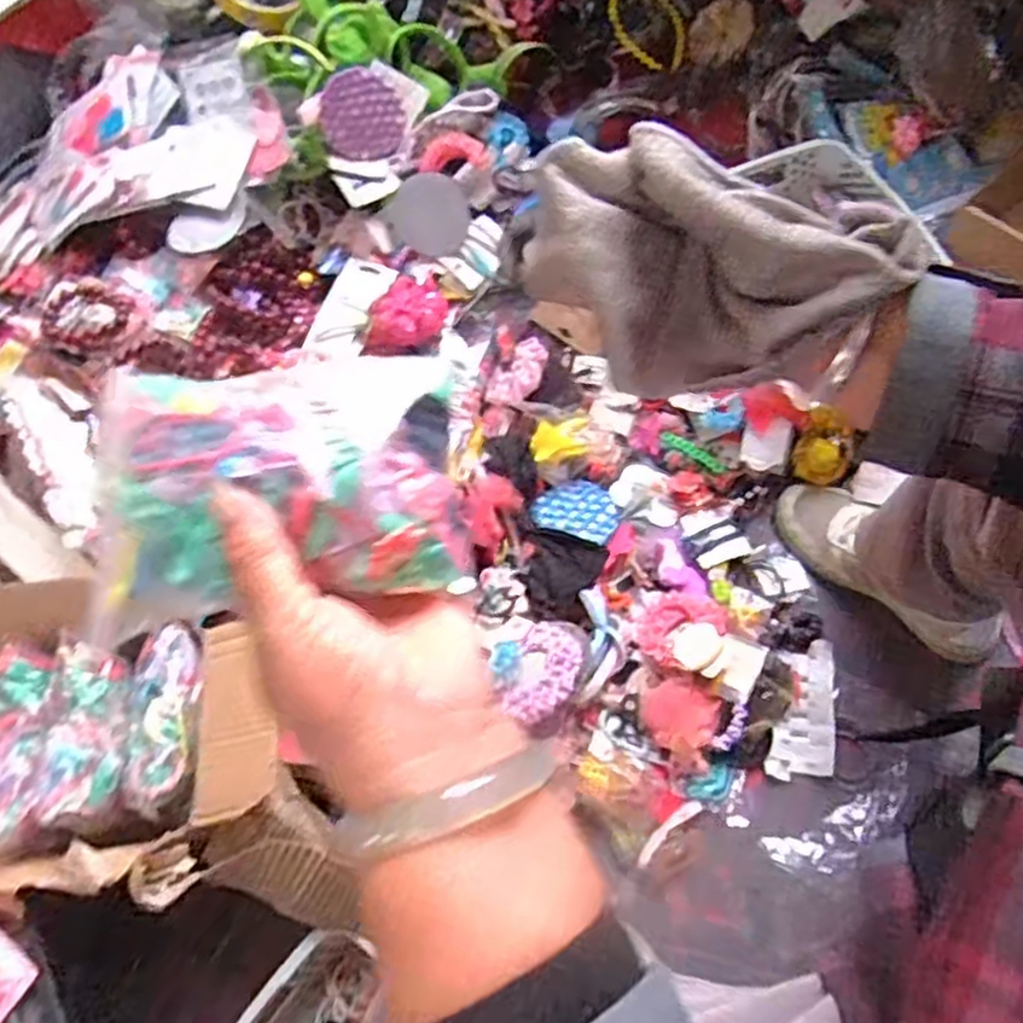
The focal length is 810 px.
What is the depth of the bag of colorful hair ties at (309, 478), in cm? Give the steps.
Opposite edges: (98, 504), (462, 507)
Real size ≈ 13.7 cm
Apparent size = √((462 - 98)² + (507 - 504)²) = 364 px
Depth = focal length × real size / apparent size = 810 × 13.7 / 364 = 30.5 cm
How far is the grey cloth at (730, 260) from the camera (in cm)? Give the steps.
Opposite edges: (532, 196), (940, 262)
Real size ≈ 19.2 cm
Apparent size = √((940 - 532)² + (262 - 196)²) = 413 px
Depth = focal length × real size / apparent size = 810 × 19.2 / 413 = 37.7 cm
